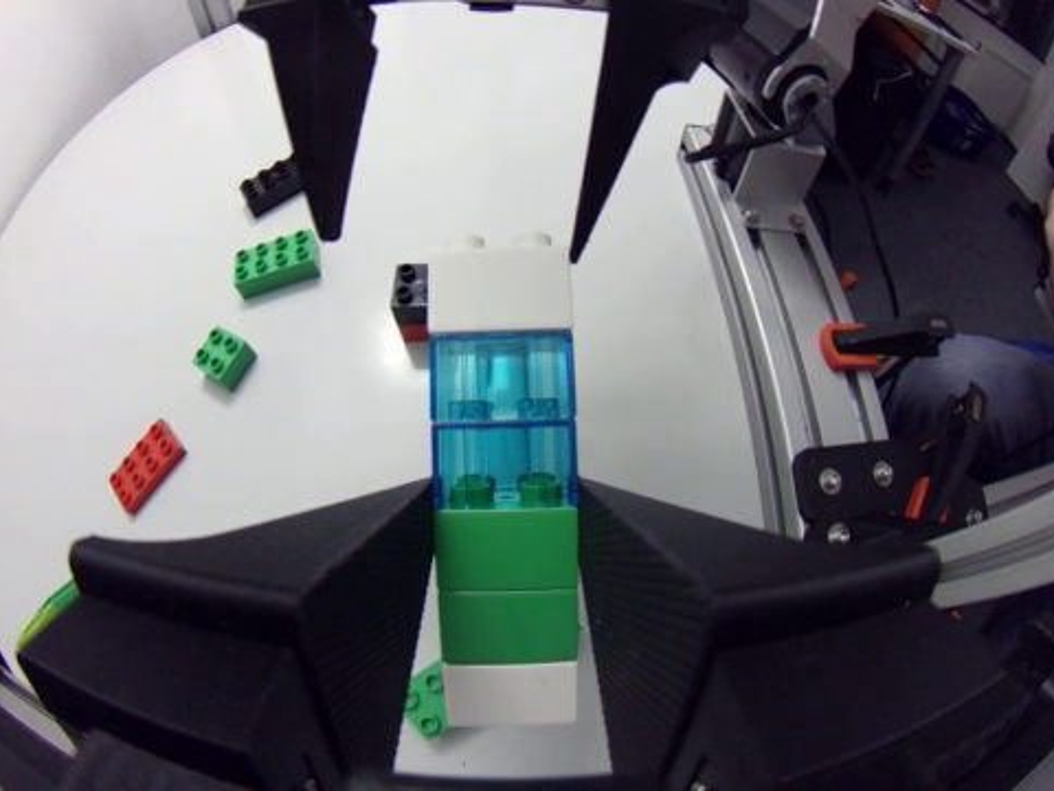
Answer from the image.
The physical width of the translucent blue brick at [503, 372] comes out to 19 mm.
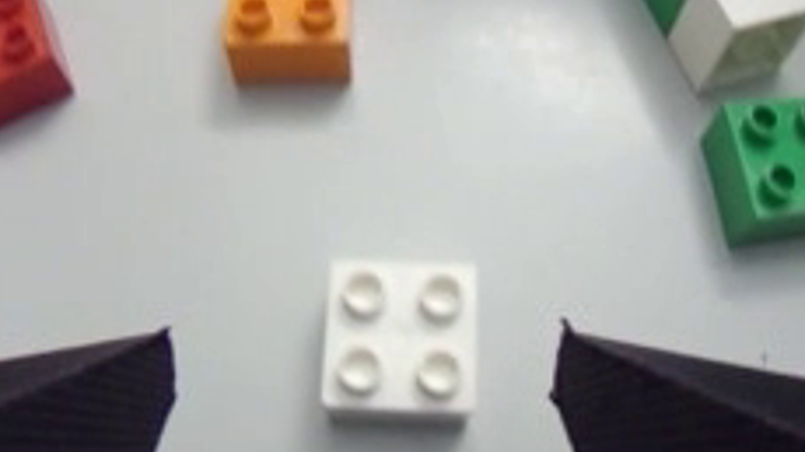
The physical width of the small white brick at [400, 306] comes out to 31 mm.
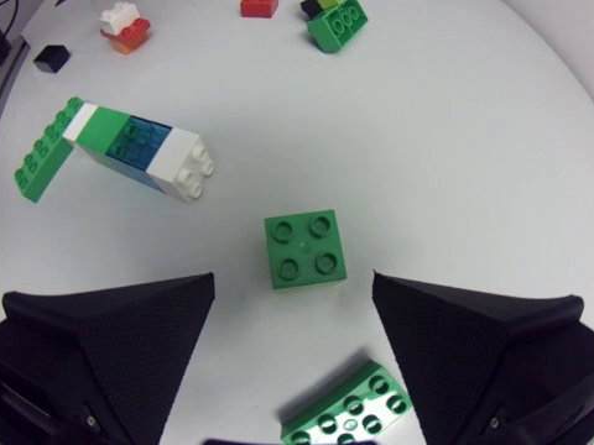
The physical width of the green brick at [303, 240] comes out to 31 mm.
